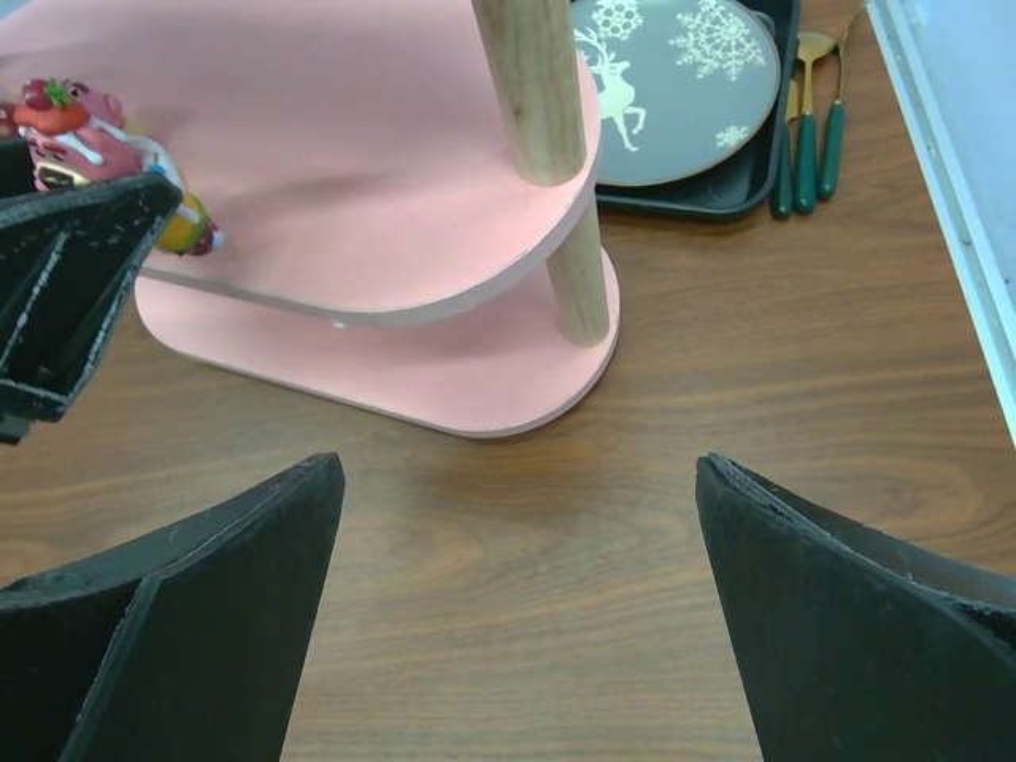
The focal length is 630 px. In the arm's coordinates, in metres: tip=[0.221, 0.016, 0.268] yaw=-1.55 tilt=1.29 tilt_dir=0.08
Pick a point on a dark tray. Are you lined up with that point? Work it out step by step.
Dark tray: pixel (700, 199)
Where the gripper would land if lowered vertically: (599, 583)
Error right in the image ~ 0.089 m
Error up in the image ~ 0.270 m
Image right, in the arm's axes = (cos(yaw), sin(yaw)) = (cos(-1.55), sin(-1.55)) = (0.021, -1.000)
Image up, in the arm's axes = (-sin(yaw), cos(yaw)) = (1.000, 0.021)
Move = error right * image right + error up * image up = 0.089 * (0.021, -1.000) + 0.270 * (1.000, 0.021) = (0.272, -0.083) m
Goal = tip + move = (0.221, 0.016) + (0.272, -0.083) = (0.493, -0.067) m
Distance to move = sqrt(0.272**2 + (-0.083)**2) = 0.284 m
Lined up (within 0.02 m)? 0.284 >= 0.02, so no
